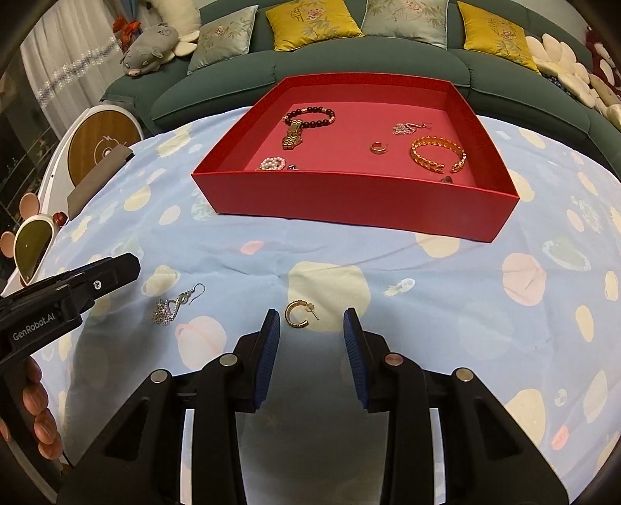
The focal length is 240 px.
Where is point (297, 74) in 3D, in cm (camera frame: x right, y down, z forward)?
(-4.7, -62.5, 67.2)

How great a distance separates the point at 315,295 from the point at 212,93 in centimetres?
99.7

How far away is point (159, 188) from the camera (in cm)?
26.1

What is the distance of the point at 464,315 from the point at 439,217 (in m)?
0.065

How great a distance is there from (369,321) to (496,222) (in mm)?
110

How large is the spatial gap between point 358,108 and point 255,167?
171 mm

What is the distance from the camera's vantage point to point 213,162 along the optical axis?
190 mm

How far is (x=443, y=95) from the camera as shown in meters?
0.241

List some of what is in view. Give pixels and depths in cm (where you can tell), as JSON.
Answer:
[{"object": "gold bangle", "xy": [437, 154]}, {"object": "small gold hoop earring", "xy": [297, 314]}, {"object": "ring", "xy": [379, 148]}, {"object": "silver earring", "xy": [175, 305], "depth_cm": 16.3}, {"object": "dark bead bracelet", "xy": [311, 115]}]

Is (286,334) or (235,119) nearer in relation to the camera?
(286,334)

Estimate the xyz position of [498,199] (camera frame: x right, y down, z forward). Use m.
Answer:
(0.115, -0.032, 0.110)

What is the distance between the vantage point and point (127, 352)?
145 millimetres

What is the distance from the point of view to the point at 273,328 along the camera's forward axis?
10.8cm

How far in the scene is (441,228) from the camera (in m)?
0.150

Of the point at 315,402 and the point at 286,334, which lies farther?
the point at 286,334

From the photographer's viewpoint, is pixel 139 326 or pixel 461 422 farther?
pixel 139 326

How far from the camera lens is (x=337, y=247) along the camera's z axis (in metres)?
0.165

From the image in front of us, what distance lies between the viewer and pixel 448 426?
0.052 meters
